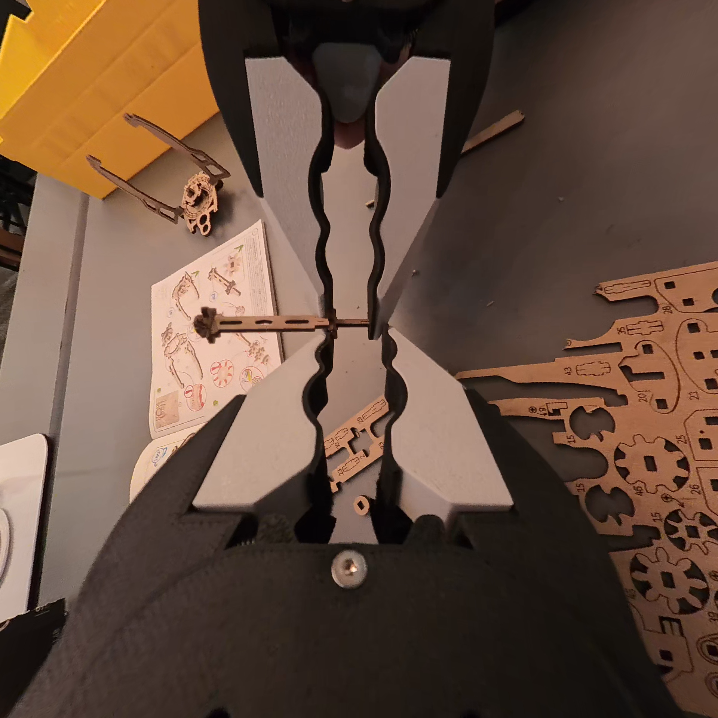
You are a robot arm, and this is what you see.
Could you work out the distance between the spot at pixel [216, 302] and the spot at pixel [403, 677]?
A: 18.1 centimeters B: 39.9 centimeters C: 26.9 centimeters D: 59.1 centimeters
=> C: 26.9 centimeters
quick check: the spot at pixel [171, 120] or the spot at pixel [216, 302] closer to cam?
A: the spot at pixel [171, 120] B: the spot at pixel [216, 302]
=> B: the spot at pixel [216, 302]
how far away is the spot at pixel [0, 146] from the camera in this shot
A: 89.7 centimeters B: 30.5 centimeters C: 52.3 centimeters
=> B: 30.5 centimeters
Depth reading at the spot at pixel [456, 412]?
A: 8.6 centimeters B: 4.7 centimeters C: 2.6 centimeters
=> A: 8.6 centimeters
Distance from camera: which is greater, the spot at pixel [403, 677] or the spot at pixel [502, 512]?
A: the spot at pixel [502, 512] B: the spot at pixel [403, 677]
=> A: the spot at pixel [502, 512]
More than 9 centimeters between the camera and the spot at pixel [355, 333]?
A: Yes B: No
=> A: Yes
